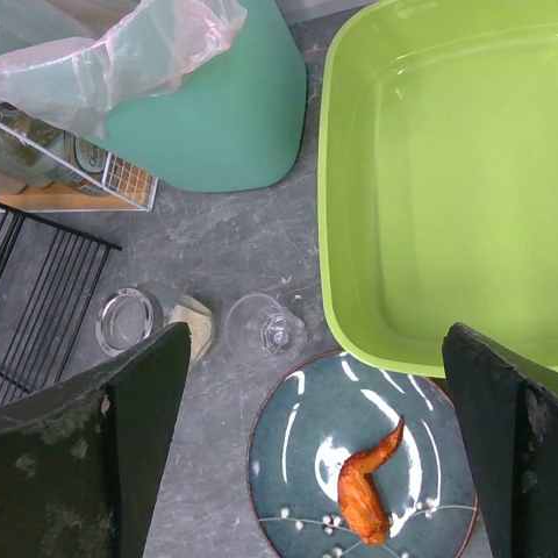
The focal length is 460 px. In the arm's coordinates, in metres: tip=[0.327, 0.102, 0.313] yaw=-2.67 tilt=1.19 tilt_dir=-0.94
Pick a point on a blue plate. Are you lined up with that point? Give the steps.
Blue plate: at (335, 406)
Where the gripper would land if lowered straight down: (418, 375)
Gap right in the image ≈ -0.091 m
Gap up in the image ≈ -0.021 m
Image right, in the arm's axes = (cos(yaw), sin(yaw)) = (cos(-2.67), sin(-2.67)) = (-0.891, -0.454)
Image up, in the arm's axes = (-sin(yaw), cos(yaw)) = (0.454, -0.891)
Move = gap right × image right + gap up × image up = -0.091 × (-0.891, -0.454) + (-0.021) × (0.454, -0.891) = (0.072, 0.060) m
Goal = tip + move = (0.327, 0.102) + (0.072, 0.060) = (0.399, 0.162) m
Length of the move = √(0.072² + 0.060²) = 0.094 m
Lined up (within 0.02 m)? 0.094 ≥ 0.02, so no
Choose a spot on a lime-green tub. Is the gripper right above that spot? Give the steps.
Lime-green tub: at (507, 145)
Where the gripper would land if lowered straight down: (418, 375)
Gap right in the image ≈ 0.091 m
Gap up in the image ≈ 0.220 m
Image right, in the arm's axes = (cos(yaw), sin(yaw)) = (cos(-2.67), sin(-2.67)) = (-0.891, -0.454)
Image up, in the arm's axes = (-sin(yaw), cos(yaw)) = (0.454, -0.891)
Move = gap right × image right + gap up × image up = 0.091 × (-0.891, -0.454) + 0.220 × (0.454, -0.891) = (0.019, -0.237) m
Goal = tip + move = (0.327, 0.102) + (0.019, -0.237) = (0.346, -0.135) m
Length of the move = √(0.019² + (-0.237)²) = 0.238 m
Lined up (within 0.02 m)? 0.238 ≥ 0.02, so no
